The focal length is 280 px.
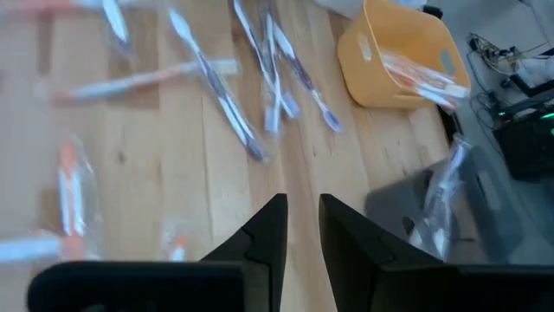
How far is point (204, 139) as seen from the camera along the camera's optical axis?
0.959ft

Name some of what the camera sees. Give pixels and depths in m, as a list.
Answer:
- orange plastic tray (368, 76): 0.375 m

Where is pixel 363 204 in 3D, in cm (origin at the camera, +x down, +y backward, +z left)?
(6.2, -36.5, -11.1)

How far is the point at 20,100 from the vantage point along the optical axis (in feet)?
0.747

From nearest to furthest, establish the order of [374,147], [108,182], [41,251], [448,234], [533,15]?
1. [41,251]
2. [108,182]
3. [448,234]
4. [374,147]
5. [533,15]

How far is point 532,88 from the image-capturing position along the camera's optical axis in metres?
2.618

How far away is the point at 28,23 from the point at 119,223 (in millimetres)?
196

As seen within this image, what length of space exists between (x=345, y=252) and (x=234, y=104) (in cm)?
26.3

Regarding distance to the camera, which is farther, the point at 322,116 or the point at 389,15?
the point at 389,15

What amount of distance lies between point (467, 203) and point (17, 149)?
1.796 ft

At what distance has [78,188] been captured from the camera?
22.5cm

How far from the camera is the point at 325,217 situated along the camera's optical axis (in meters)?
0.093

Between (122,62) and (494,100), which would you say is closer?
(122,62)

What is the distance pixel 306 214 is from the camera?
321 mm

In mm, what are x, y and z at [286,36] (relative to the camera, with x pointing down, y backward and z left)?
(-169, -397, -12)

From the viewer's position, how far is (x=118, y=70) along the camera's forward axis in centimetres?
27.2

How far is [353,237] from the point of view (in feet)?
0.229

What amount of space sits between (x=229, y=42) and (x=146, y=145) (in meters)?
0.168
